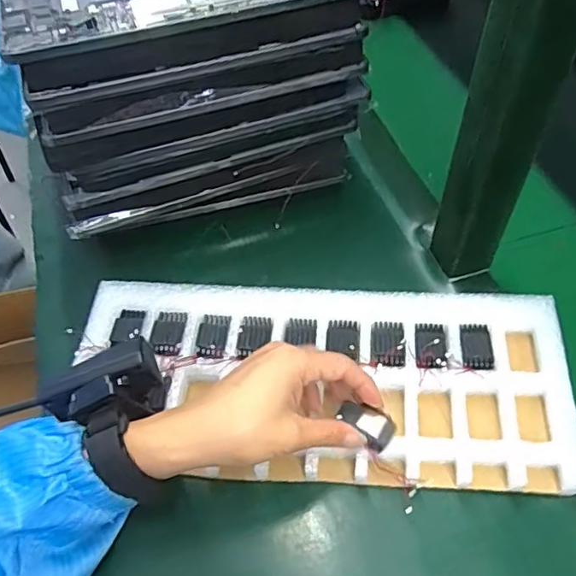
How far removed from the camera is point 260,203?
0.54m

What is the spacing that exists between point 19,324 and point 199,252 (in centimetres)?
46.0

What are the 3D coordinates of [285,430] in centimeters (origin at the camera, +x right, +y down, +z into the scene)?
(-0.1, 8.5, 31.6)

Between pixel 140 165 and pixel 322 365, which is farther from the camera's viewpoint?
pixel 140 165

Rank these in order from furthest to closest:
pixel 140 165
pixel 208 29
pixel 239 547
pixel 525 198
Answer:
1. pixel 525 198
2. pixel 140 165
3. pixel 208 29
4. pixel 239 547

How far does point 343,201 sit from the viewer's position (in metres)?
0.57

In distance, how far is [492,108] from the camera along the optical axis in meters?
0.36

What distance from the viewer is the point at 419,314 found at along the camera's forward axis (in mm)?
433

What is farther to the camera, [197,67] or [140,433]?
[197,67]

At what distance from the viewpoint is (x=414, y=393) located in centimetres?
38.8

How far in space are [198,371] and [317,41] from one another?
0.867ft

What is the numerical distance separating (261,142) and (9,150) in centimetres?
142.6

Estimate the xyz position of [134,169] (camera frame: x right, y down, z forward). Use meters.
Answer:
(-0.122, -0.094, 0.454)

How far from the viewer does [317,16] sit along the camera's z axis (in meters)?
0.41

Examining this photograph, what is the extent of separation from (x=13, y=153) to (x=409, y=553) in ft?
5.51

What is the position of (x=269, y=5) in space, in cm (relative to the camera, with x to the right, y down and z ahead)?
(-1.2, -20.0, 40.7)

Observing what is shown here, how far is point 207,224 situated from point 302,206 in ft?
0.33

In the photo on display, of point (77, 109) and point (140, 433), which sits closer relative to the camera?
point (140, 433)

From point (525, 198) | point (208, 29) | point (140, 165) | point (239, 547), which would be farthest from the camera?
point (525, 198)

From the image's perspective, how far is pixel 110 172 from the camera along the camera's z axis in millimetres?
448

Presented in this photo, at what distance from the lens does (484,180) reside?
0.39 m

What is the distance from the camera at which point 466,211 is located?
1.360 feet

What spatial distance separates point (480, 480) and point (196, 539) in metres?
0.20
